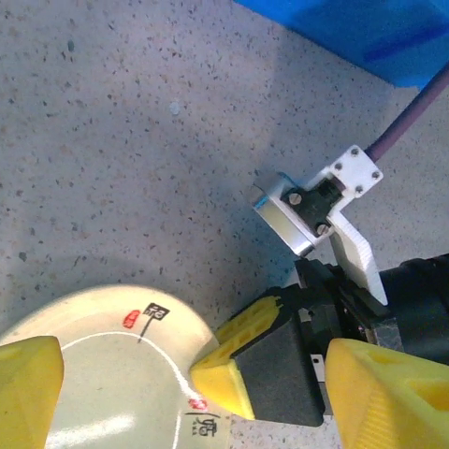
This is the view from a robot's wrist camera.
finger-to-white plate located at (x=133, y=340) gap (cm): 10.4
tool-frame up/down offset to the blue plastic bin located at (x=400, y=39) (cm): 7.3 up
depth to the blue plastic bin (cm): 26.9
